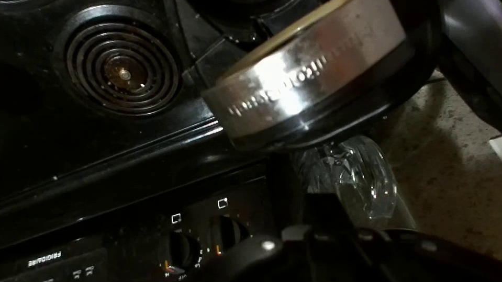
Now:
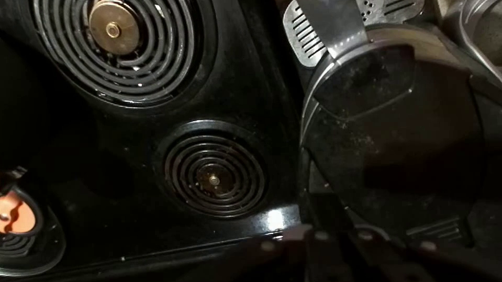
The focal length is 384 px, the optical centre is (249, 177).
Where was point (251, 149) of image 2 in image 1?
[154, 33]
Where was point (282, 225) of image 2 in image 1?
[207, 113]
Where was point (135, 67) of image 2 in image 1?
out of view
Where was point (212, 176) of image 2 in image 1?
[122, 70]
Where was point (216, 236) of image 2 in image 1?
[144, 136]
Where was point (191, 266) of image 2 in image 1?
[126, 170]
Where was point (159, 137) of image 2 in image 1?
[53, 35]
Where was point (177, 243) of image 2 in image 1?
[106, 151]
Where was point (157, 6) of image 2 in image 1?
out of view
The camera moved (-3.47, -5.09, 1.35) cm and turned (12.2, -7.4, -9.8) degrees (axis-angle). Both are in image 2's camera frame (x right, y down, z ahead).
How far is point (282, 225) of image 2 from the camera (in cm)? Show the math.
Match in image 1: (207, 113)
Lens distortion: small
Corrected for the turn = (207, 113) rotated by (-12.2, 7.4, 9.8) degrees = (261, 193)
Shift in y = 193 - 225 = -32 px
Pixels from centre = 193 - 177 = 16 px
Depth = (focal length * move down - pixels from centre * move ahead) / shift = (384 * (-5.09) - 16 * 1.35) / (-32) = (-1954.56 - 21.6) / (-32) = -1976.16 / (-32) = 61.8 cm
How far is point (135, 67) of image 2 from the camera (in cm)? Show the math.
Match in image 1: out of view, so can't triangulate
Estimated depth ~ 47.7 cm
